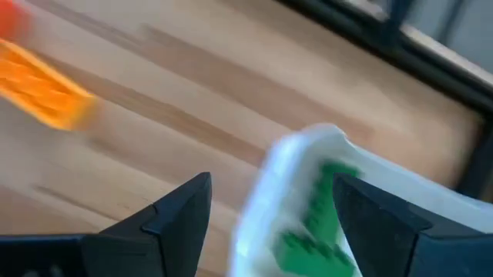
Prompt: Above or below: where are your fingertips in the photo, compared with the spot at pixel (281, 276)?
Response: The fingertips appear above the spot at pixel (281, 276) in the photo.

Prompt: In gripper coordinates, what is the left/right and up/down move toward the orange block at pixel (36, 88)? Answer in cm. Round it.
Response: The in-plane displacement from the gripper axis to the orange block at pixel (36, 88) amounts to 17 centimetres left and 3 centimetres up.

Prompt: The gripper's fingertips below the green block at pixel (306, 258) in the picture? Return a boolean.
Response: False.

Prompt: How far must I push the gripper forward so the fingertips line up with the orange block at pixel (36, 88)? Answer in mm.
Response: Roughly 84 millimetres ahead of the tips.

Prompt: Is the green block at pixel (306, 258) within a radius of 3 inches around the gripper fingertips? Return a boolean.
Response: False

